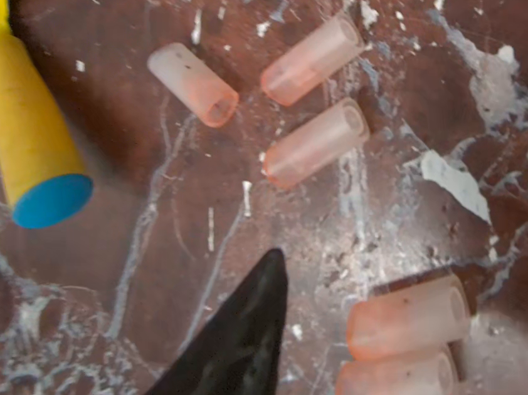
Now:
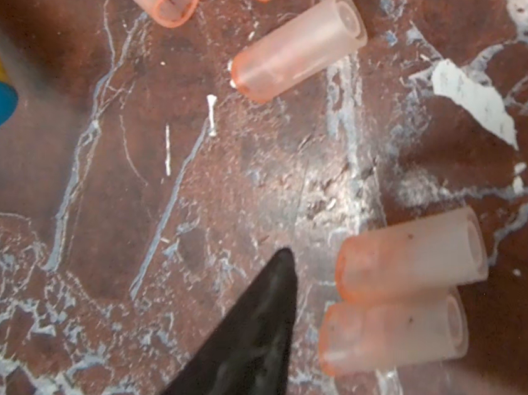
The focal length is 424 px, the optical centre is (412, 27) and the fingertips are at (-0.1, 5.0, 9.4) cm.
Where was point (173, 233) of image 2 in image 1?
[214, 302]
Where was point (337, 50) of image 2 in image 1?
[345, 145]
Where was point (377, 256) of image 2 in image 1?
[380, 318]
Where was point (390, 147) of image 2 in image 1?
[390, 224]
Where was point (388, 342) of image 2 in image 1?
[390, 393]
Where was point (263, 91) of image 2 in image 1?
[287, 179]
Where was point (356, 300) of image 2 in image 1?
[364, 358]
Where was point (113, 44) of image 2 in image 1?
[168, 140]
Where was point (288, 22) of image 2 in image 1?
[306, 123]
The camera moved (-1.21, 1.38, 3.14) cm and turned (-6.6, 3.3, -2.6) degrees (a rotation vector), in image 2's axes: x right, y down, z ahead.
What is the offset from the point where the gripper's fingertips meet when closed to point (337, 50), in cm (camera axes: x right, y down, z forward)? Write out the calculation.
In image 1: (345, 145)
Lens distortion: small, but non-square pixels can throw off triangulation
Depth ≈ 11.0 cm
Right of the camera = (x − centre x) × depth / focal length = (337 − 412) × 11.0 / 424 = -1.9 cm
Down from the camera = (y − centre y) × depth / focal length = (50 − 27) × 11.0 / 424 = 0.6 cm
Offset = (right, down, depth) − fingertips = (-1.9, 0.6, 11.0) − (-0.1, 5.0, 9.4) = (-1.8, -4.4, 1.6) cm
Between the fingers? no
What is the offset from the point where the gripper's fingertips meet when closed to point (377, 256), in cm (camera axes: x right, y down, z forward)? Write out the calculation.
In image 1: (380, 318)
Lens distortion: small
Without the rotation = (380, 318) rotated by (6.6, -3.3, 2.6) degrees = (347, 251)
Disparity in x = 347 − 377 = -30 px
Pixels from centre = 347 − 412 = -65 px
Depth = (focal length × move right − pixels from centre × move ahead) / disparity = (424 × (-1.21) − (-65) × 3.14) / (-30) = (-513.04 − (-204.1)) / (-30) = -308.94 / (-30) = 10.3 cm
Right of the camera ≈ -0.8 cm
Down from the camera ≈ 5.2 cm
Offset = (right, down, depth) − fingertips = (-0.8, 5.2, 10.3) − (-0.1, 5.0, 9.4) = (-0.7, 0.2, 0.9) cm
Between the fingers? maybe
